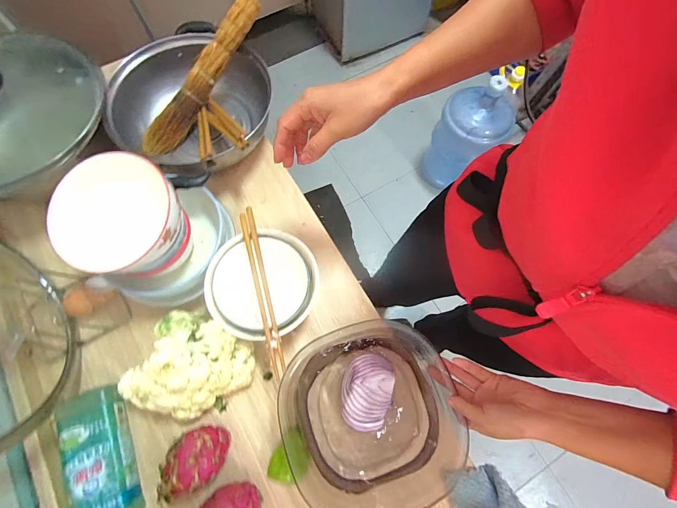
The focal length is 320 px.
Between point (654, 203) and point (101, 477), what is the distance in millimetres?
581

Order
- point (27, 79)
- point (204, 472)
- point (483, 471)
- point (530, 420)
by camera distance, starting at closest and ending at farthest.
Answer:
point (530, 420) < point (204, 472) < point (483, 471) < point (27, 79)

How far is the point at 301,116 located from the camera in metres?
0.316

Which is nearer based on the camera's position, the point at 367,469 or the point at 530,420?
the point at 530,420

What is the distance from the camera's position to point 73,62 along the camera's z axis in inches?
20.99

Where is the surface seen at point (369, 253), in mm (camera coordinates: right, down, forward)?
(128, -3, 1320)

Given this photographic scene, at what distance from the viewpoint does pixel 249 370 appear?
43.8cm

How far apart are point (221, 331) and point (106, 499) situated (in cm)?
23.6

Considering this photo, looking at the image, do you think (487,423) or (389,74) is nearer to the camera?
(389,74)

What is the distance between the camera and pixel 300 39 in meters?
1.575

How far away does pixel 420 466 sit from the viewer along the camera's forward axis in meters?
0.410

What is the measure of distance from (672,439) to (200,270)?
1.755ft

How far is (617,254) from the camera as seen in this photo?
0.534ft

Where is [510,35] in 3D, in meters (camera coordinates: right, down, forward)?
(0.154, -0.195, 0.285)

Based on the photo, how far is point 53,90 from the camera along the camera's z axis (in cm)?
53.2

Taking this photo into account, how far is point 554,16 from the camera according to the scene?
27.6 cm

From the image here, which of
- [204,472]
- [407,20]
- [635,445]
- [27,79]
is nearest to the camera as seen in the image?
[635,445]

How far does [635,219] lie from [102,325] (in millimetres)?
603

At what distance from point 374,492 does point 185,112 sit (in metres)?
0.646

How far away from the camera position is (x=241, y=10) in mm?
510

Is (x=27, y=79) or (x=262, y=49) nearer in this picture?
(x=27, y=79)

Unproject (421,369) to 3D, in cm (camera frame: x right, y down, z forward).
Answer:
(11.4, 15.9, 43.9)

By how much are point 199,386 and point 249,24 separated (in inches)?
22.04
